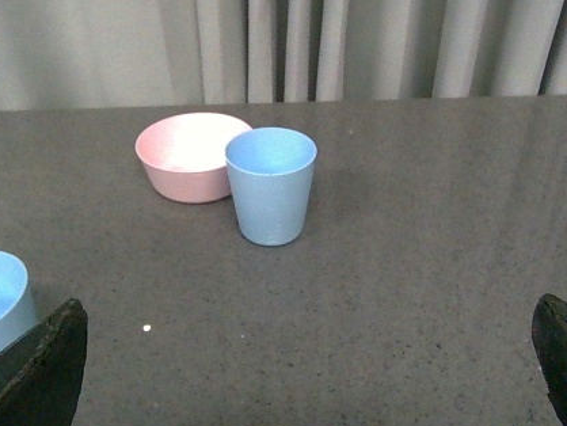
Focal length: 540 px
farther from camera (pixel (x=288, y=356) vs pixel (x=205, y=263)): Pixel (x=205, y=263)
pixel (x=132, y=299) vs pixel (x=460, y=236) closest: Pixel (x=132, y=299)
distance pixel (x=373, y=259) to the corner cup located at (x=270, y=186): 0.110 meters
the corner cup located at (x=270, y=186) distance to camera: 0.426 meters
estimated depth of pixel (x=357, y=413): 0.341 meters
